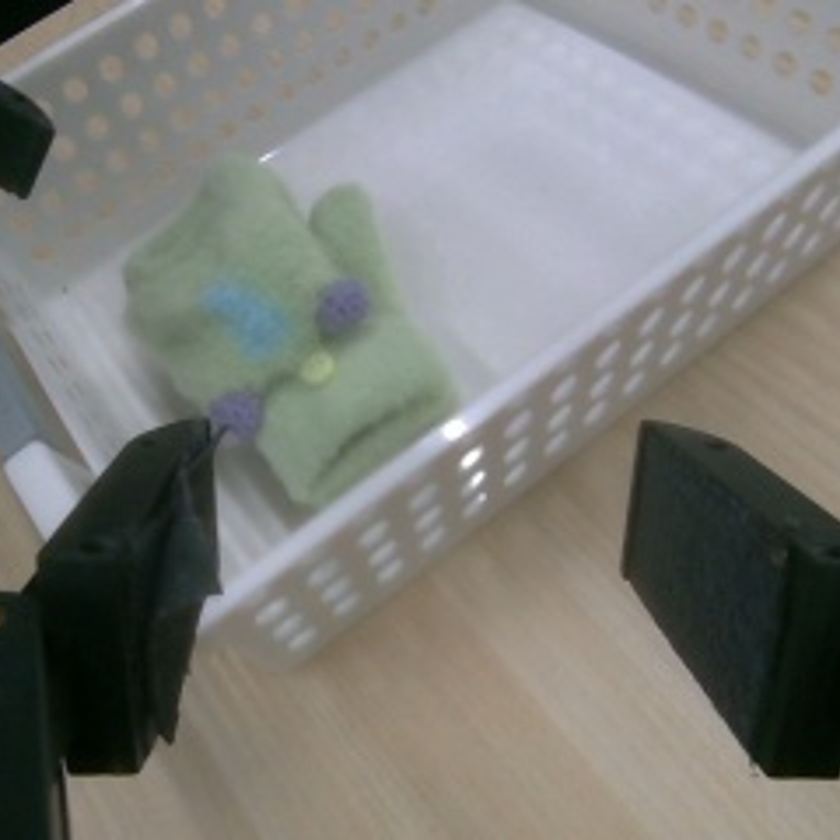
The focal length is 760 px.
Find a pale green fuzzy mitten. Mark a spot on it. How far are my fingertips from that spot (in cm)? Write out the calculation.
Where the fingertips would meet: pixel (412, 464), depth ≈ 11.2 cm
Pale green fuzzy mitten: pixel (264, 306), depth ≈ 22.3 cm
Forward = object depth - fingertip depth = 22.3 - 11.2 = 11.1 cm
Right of the fingertips ≈ -3.5 cm
Down from the fingertips ≈ -4.0 cm
Total distance = √(forward² + right² + down²) = √(11.1² + (-3.5)² + (-4.0)²) = 12.3 cm
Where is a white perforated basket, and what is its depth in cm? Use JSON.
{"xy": [617, 155], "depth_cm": 29.2}
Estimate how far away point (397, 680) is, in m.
0.21
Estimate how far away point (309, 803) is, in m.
0.20
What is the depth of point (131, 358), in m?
0.29
